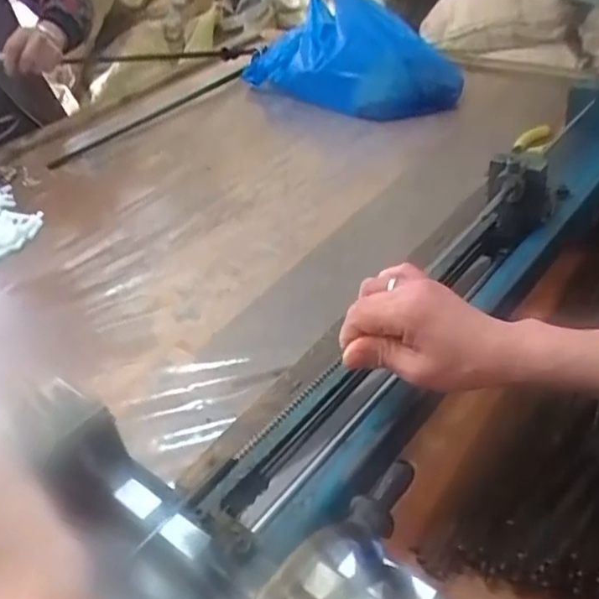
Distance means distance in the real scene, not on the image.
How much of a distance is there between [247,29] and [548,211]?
5.468 feet

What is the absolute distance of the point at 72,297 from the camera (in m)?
0.78

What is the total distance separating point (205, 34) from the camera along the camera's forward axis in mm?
1849

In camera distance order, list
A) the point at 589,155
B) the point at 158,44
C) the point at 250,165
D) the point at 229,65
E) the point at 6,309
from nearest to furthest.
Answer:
the point at 589,155
the point at 6,309
the point at 250,165
the point at 229,65
the point at 158,44

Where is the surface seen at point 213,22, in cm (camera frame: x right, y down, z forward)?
(-23.6, -76.1, 179.4)

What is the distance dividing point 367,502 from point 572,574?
0.15 metres

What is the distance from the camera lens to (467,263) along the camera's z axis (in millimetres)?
711

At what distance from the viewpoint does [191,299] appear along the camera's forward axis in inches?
29.72

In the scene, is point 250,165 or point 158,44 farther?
point 158,44

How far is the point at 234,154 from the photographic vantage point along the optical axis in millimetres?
1039

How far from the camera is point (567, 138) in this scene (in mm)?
654

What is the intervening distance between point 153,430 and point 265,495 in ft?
0.60

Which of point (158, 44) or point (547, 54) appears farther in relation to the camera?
point (158, 44)

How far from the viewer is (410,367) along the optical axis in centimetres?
43.9

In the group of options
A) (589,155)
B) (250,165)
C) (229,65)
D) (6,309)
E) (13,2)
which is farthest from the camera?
(229,65)

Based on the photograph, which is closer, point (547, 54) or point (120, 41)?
point (547, 54)

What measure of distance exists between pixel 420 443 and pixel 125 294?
1.288 ft

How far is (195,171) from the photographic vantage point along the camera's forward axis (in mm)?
1057

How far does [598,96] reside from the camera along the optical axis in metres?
0.69

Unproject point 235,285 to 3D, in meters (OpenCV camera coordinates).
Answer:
(-0.076, -0.016, 0.772)

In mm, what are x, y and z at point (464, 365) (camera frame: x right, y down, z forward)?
(108, 43, 422)

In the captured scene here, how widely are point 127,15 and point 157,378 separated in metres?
1.46

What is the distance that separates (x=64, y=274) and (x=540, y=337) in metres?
0.62
